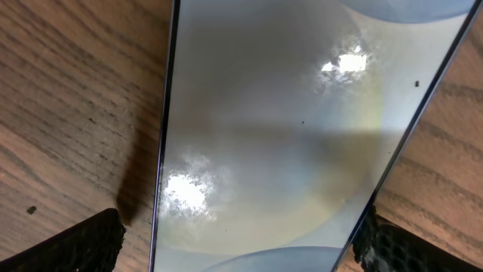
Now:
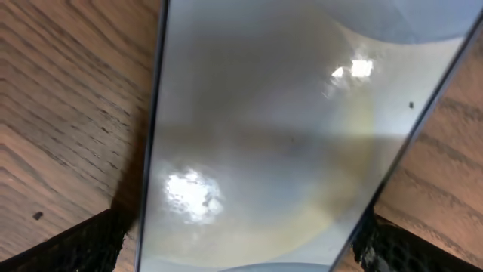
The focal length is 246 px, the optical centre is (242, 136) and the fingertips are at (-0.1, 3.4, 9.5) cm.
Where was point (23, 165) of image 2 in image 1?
[14, 160]
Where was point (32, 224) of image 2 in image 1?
[26, 218]
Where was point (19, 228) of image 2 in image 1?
[13, 223]
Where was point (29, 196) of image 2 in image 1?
[22, 191]
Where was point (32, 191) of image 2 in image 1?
[25, 185]
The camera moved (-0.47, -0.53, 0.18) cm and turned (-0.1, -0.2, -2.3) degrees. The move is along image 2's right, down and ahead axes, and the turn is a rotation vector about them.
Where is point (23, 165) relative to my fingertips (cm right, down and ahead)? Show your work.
In image 1: (14, 160)
Lens distortion: small
Without the rotation = (14, 160) rotated by (0.1, 0.2, 2.3) degrees = (15, 150)
Shift in y = 150 - 165 = -15 px
Pixels from centre = 150 - 136 = 14 px
Depth = (focal length * move down - pixels from centre * move ahead) / shift = (246 * (-0.53) - 14 * 0.18) / (-15) = (-130.38 - 2.52) / (-15) = -132.9 / (-15) = 8.9 cm
Right of the camera = (x - centre x) * depth / focal length = (23 - 242) * 8.9 / 246 = -7.9 cm
Down from the camera = (y - centre y) * depth / focal length = (165 - 136) * 8.9 / 246 = 1.0 cm
Offset = (right, down, depth) - fingertips = (-7.9, 1.0, 8.9) - (-0.1, 3.4, 9.5) = (-7.8, -2.4, -0.6) cm
Between the fingers? no
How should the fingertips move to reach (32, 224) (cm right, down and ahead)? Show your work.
In image 1: (26, 218)
Lens distortion: small
Without the rotation = (26, 218) rotated by (0.1, 0.2, 2.3) degrees = (25, 209)
Shift in y = 209 - 224 = -15 px
Pixels from centre = 209 - 136 = 73 px
Depth = (focal length * move down - pixels from centre * move ahead) / shift = (246 * (-0.53) - 73 * 0.18) / (-15) = (-130.38 - 13.14) / (-15) = -143.52 / (-15) = 9.6 cm
Right of the camera: about -8.4 cm
Down from the camera: about 3.4 cm
Offset = (right, down, depth) - fingertips = (-8.4, 3.4, 9.6) - (-0.1, 3.4, 9.5) = (-8.3, 0.0, 0.1) cm
Between the fingers? no
